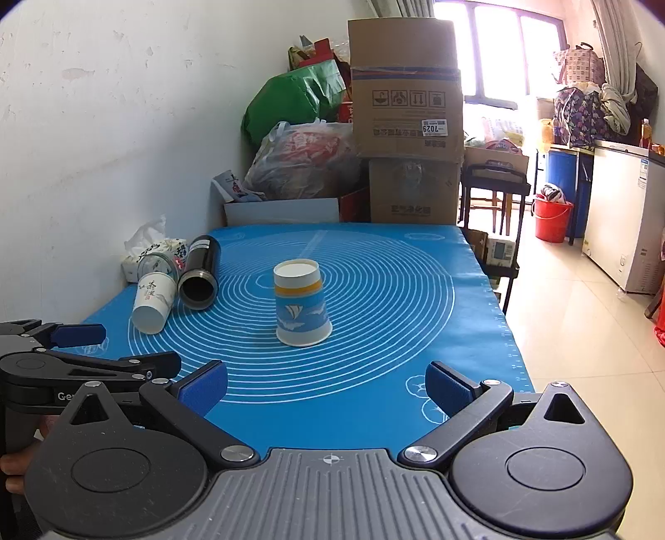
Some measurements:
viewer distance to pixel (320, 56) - 43 in
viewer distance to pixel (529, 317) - 45 in
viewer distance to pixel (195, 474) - 2 in
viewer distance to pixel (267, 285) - 20 in
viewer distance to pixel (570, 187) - 67 in
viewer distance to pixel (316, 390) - 11 in
